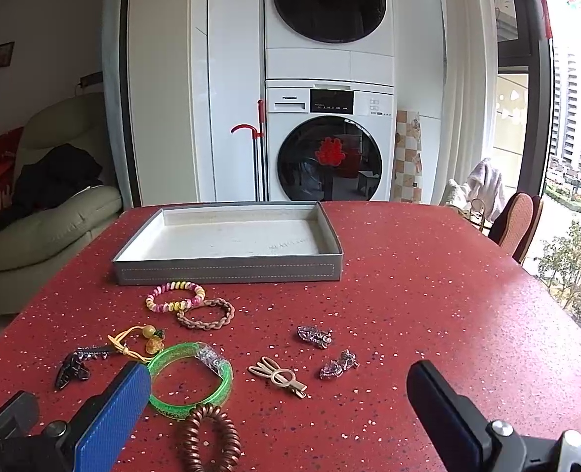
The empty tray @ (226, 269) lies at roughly 34.9 centimeters from the camera.
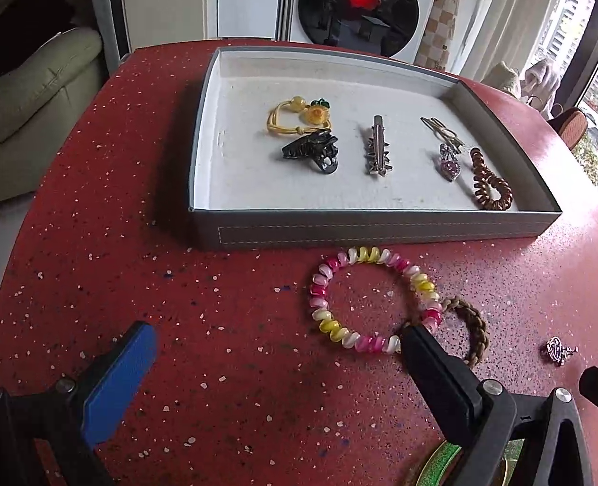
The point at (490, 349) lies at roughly 14.4 centimeters from the camera.
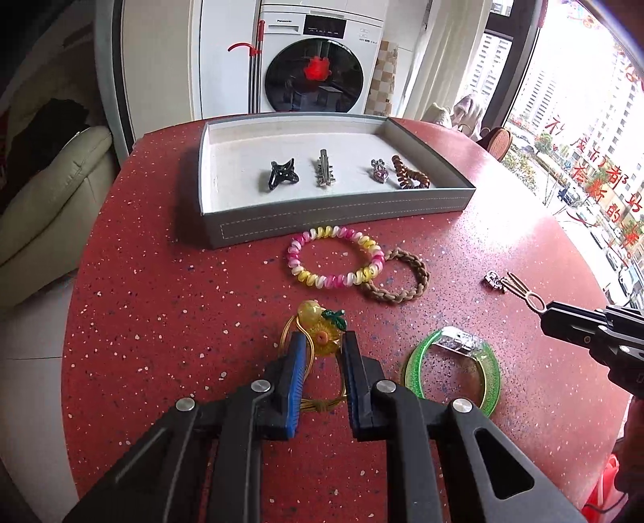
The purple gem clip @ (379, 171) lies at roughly 28.0 centimeters from the camera.
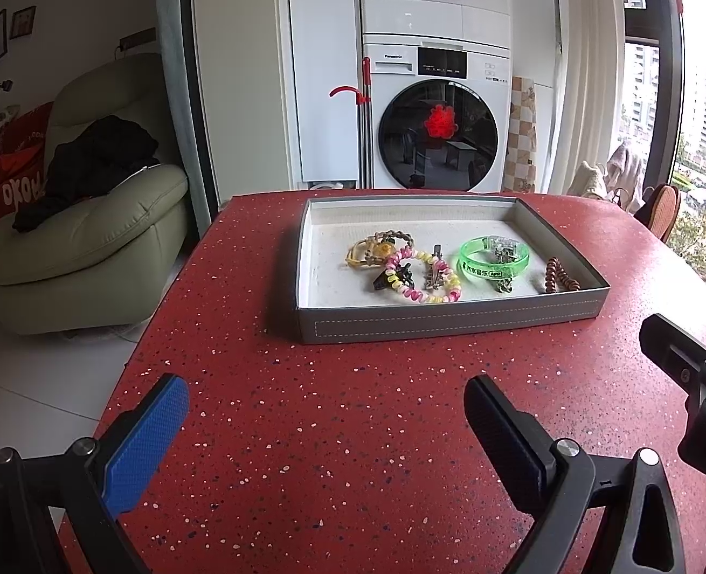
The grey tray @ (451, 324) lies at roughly 24.7 centimeters from the camera.
